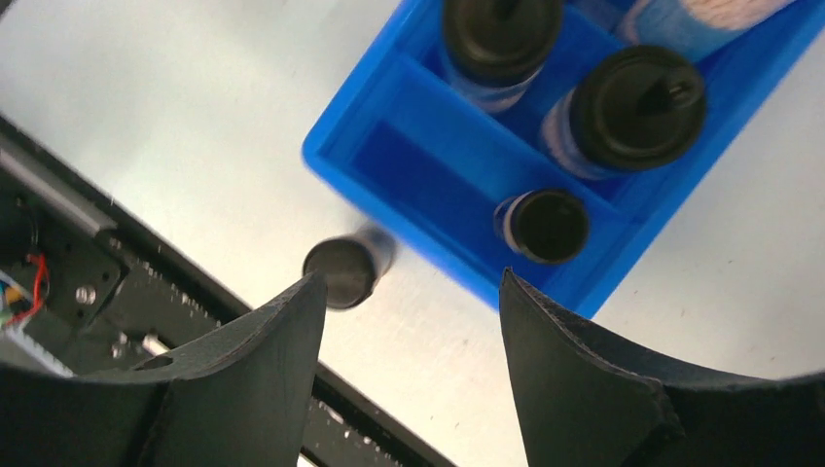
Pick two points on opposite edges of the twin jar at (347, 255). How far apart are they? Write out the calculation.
Real size ≈ 3.6 cm
Endpoints: (333, 237), (373, 289)
Apparent size = √((373 - 333)² + (289 - 237)²) = 66 px
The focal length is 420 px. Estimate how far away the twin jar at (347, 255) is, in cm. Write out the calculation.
Depth = focal length · real size / apparent size = 420 · 3.6 / 66 = 22.9 cm
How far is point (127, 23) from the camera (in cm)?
34.0
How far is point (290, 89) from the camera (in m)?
0.334
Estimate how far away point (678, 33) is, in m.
0.234
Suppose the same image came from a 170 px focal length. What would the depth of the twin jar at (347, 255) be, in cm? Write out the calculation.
Depth = focal length · real size / apparent size = 170 · 3.6 / 66 = 9.3 cm
